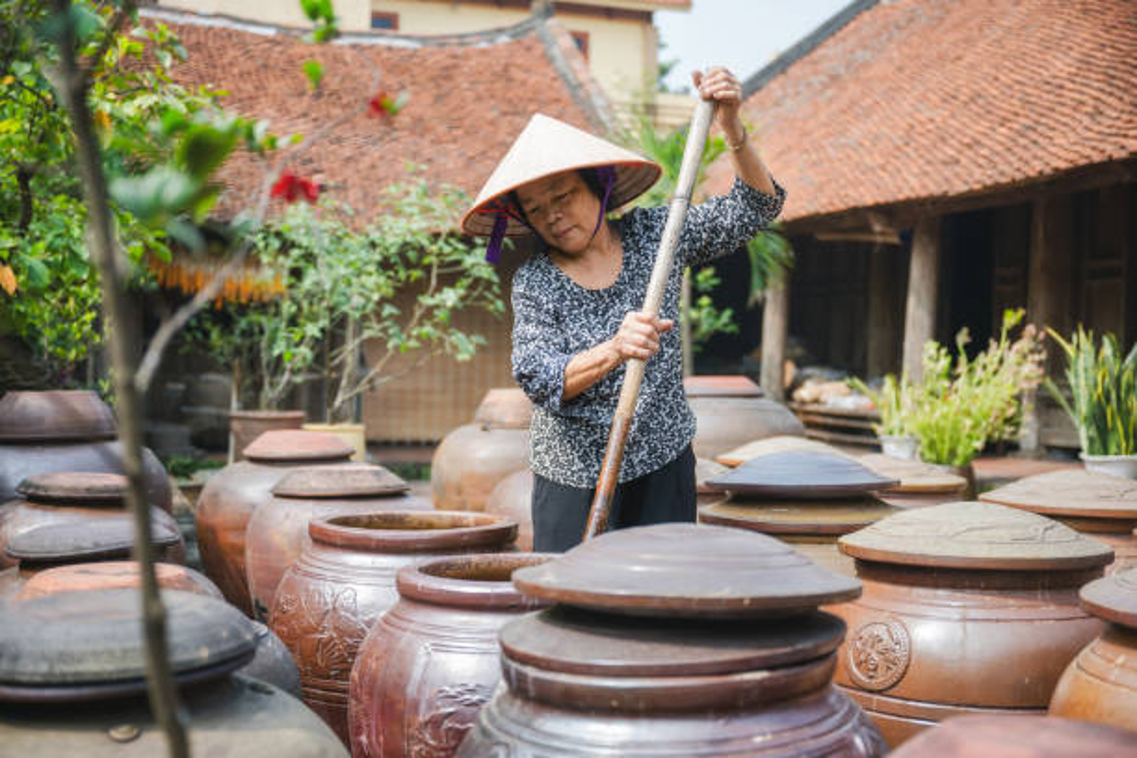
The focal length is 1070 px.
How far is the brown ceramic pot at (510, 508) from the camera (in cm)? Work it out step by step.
Edges: (522, 469), (521, 551)
Physical size ≈ 34.5 cm
Size in pixels = √((522 - 521)² + (551 - 469)²) = 82 px
Distance = focal length · physical size / size in pixels = 1070 · 34.5 / 82 = 450.2 cm
